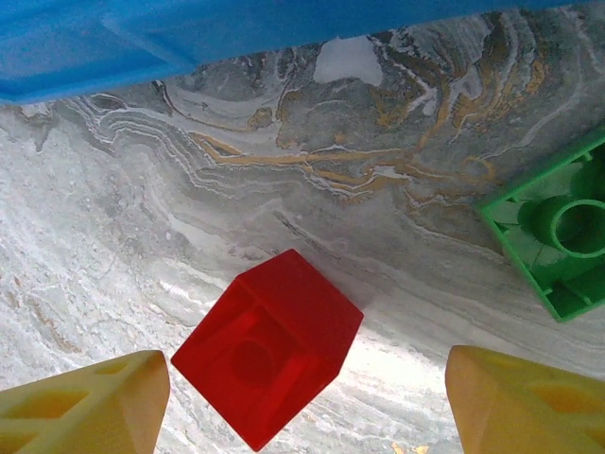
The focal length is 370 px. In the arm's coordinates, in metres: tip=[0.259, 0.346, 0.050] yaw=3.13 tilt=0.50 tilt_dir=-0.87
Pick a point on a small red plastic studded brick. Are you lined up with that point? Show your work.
Small red plastic studded brick: at (267, 359)
Going straight down, the gripper lands at: (307, 367)
Error right in the image ≈ -0.007 m
Error up in the image ≈ 0.004 m
Image right, in the arm's axes = (cos(yaw), sin(yaw)) = (cos(3.13), sin(3.13)) = (-1.000, 0.012)
Image up, in the arm's axes = (-sin(yaw), cos(yaw)) = (-0.012, -1.000)
Move = error right × image right + error up × image up = -0.007 × (-1.000, 0.012) + 0.004 × (-0.012, -1.000) = (0.007, -0.004) m
New position = tip + move = (0.259, 0.346) + (0.007, -0.004) = (0.266, 0.342) m
Length of the move = √(0.007² + (-0.004)²) = 0.008 m
Lined up (within 0.02 m)? 0.008 < 0.02, so yes
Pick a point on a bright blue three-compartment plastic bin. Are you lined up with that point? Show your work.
Bright blue three-compartment plastic bin: at (142, 47)
Going straight down, the gripper lands at: (307, 367)
Error right in the image ≈ -0.034 m
Error up in the image ≈ 0.079 m
Image right, in the arm's axes = (cos(yaw), sin(yaw)) = (cos(3.13), sin(3.13)) = (-1.000, 0.012)
Image up, in the arm's axes = (-sin(yaw), cos(yaw)) = (-0.012, -1.000)
Move = error right × image right + error up × image up = -0.034 × (-1.000, 0.012) + 0.079 × (-0.012, -1.000) = (0.033, -0.079) m
New position = tip + move = (0.259, 0.346) + (0.033, -0.079) = (0.292, 0.267) m
Length of the move = √(0.033² + (-0.079)²) = 0.086 m
Lined up (within 0.02 m)? 0.086 ≥ 0.02, so no
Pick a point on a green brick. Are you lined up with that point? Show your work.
Green brick: at (557, 232)
Going straight down, the gripper lands at: (307, 367)
Error right in the image ≈ 0.059 m
Error up in the image ≈ 0.033 m
Image right, in the arm's axes = (cos(yaw), sin(yaw)) = (cos(3.13), sin(3.13)) = (-1.000, 0.012)
Image up, in the arm's axes = (-sin(yaw), cos(yaw)) = (-0.012, -1.000)
Move = error right × image right + error up × image up = 0.059 × (-1.000, 0.012) + 0.033 × (-0.012, -1.000) = (-0.059, -0.032) m
New position = tip + move = (0.259, 0.346) + (-0.059, -0.032) = (0.200, 0.314) m
Length of the move = √((-0.059)² + (-0.032)²) = 0.067 m
Lined up (within 0.02 m)? 0.067 ≥ 0.02, so no
